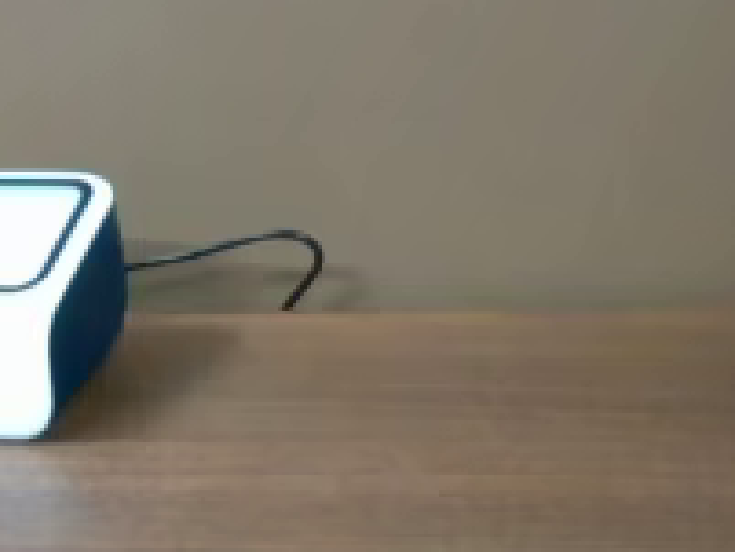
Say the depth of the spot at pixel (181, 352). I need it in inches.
24.3in
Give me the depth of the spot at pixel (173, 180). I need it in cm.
64.9cm
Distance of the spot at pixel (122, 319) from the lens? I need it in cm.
65.5cm
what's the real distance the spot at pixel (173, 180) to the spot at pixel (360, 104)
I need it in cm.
11.1cm
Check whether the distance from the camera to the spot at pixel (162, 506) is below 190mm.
no
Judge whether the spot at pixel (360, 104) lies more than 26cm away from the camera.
yes
